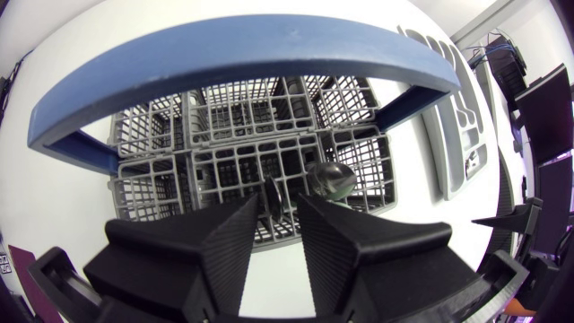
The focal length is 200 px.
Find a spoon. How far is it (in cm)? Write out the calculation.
Position in the image: (331, 180)
Opposite edges: (308, 181), (356, 181)
Span in the image = 356 - 308 = 48 px
Actual span ≈ 3.1 cm
Depth = focal length × actual span / span in the image = 200 × 3.1 / 48 = 12.9 cm
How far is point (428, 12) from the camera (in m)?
0.596
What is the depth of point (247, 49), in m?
0.039
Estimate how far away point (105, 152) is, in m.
0.099
